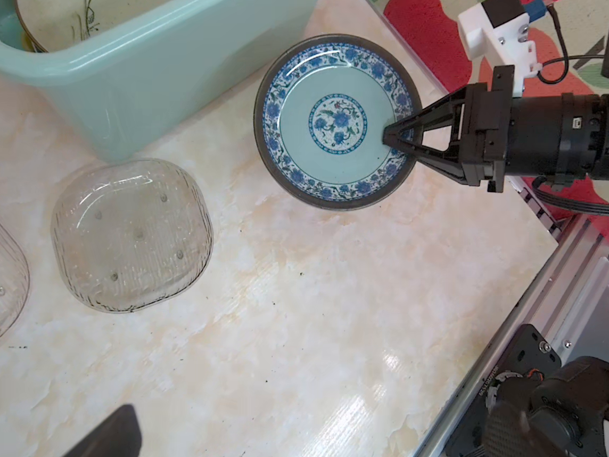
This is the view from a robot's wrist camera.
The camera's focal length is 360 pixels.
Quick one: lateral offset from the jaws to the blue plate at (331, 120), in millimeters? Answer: Right: 19 millimeters.
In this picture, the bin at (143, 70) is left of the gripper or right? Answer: Left.
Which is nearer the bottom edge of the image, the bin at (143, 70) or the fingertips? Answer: The fingertips.
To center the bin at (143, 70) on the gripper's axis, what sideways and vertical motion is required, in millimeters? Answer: Left: 134 millimeters and up: 58 millimeters.
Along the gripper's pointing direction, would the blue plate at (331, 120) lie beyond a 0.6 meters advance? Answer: No.
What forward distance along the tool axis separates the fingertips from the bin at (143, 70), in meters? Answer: 0.245 meters.
